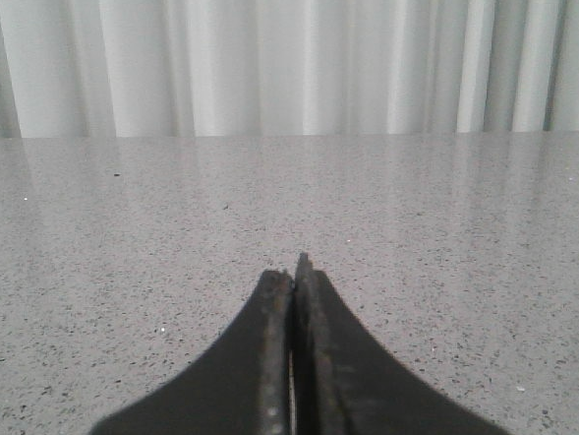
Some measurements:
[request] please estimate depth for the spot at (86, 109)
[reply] approx. 76.5 centimeters
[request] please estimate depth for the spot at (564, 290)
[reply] approx. 31.3 centimeters
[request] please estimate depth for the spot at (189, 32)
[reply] approx. 69.4 centimeters
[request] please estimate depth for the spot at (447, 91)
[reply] approx. 72.7 centimeters
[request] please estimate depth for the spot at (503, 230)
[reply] approx. 40.0 centimeters
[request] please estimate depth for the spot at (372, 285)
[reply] approx. 32.5 centimeters
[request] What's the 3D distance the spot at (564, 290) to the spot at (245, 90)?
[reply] approx. 54.0 centimeters
